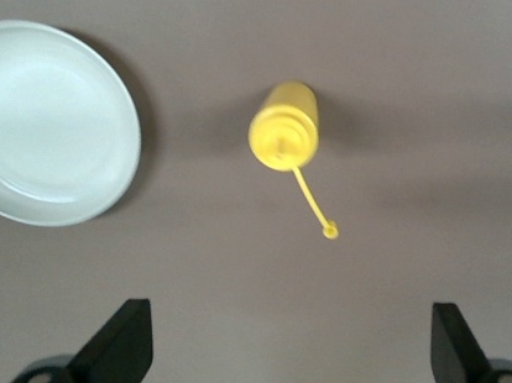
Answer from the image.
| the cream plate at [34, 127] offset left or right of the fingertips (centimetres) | 27.5 to the left |
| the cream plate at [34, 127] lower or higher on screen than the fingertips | higher |
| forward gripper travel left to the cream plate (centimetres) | 31.2 |
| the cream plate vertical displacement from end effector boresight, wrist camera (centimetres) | 3.5 up |
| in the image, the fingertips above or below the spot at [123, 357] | above |
